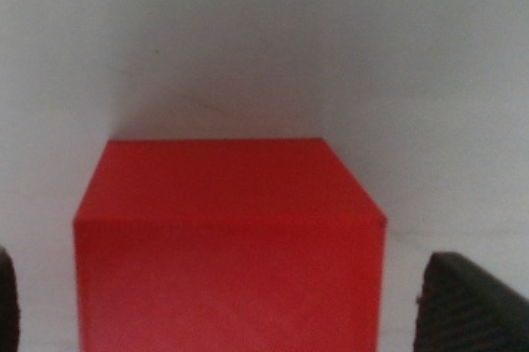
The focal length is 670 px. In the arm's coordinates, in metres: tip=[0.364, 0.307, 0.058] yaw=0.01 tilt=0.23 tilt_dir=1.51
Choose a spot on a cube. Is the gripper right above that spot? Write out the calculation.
Cube: at (225, 258)
Spot straight below the gripper: (211, 305)
Error right in the picture ≈ 0.001 m
Error up in the picture ≈ 0.014 m
Picture right, in the arm's axes = (cos(yaw), sin(yaw)) = (cos(0.01), sin(0.01)) = (1.000, 0.010)
Picture up, in the arm's axes = (-sin(yaw), cos(yaw)) = (-0.010, 1.000)
Move = error right · picture right + error up · picture up = 0.001 · (1.000, 0.010) + 0.014 · (-0.010, 1.000) = (0.001, 0.014) m
New position = tip + move = (0.364, 0.307) + (0.001, 0.014) = (0.365, 0.321) m
Distance to move = √(0.001² + 0.014²) = 0.014 m
Lined up (within 0.02 m)? 0.014 < 0.02, so yes
